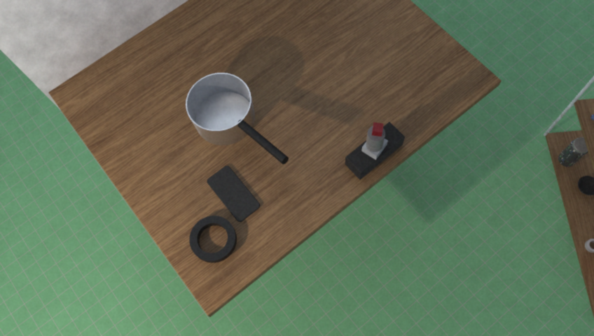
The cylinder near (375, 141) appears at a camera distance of 1.27 m.
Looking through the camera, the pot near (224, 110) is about 1.48 m away.
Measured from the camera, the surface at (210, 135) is 1.39 m away.
